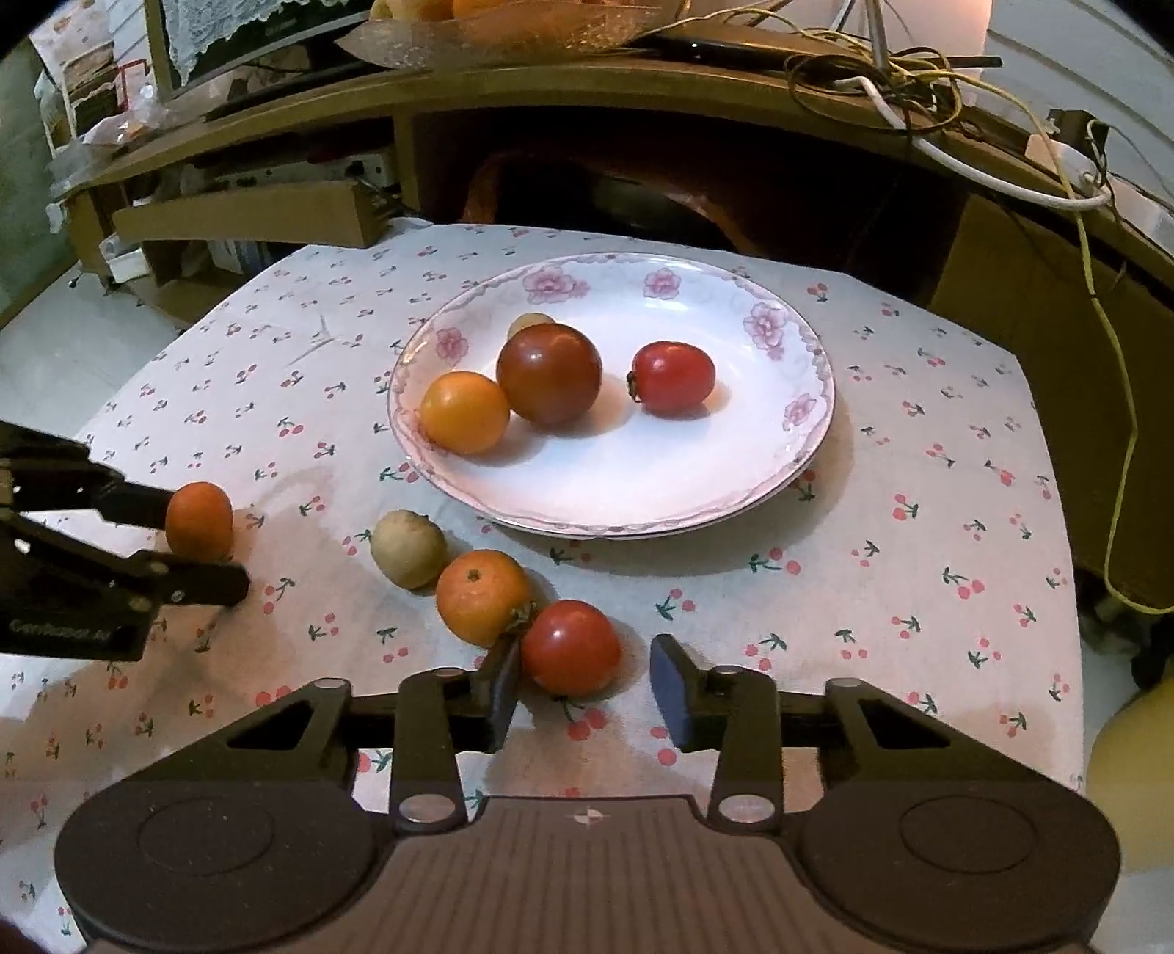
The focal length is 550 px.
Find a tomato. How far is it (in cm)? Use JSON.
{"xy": [571, 646], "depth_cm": 14.0}
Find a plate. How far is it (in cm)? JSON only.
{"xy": [734, 470], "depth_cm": 20.3}
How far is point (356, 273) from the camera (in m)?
0.350
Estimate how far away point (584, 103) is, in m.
0.278
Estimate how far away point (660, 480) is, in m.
0.210
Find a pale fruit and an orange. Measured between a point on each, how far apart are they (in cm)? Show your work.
Pale fruit: pixel (408, 550), depth ~ 17.9 cm
Orange: pixel (483, 595), depth ~ 16.3 cm
Difference in the image plane ~ 3.2 cm
Depth difference = 17.9 - 16.3 = 1.6 cm
Distance = sqrt(difference in the image plane**2 + depth difference**2) = sqrt(3.2**2 + 1.6**2) = 3.6 cm
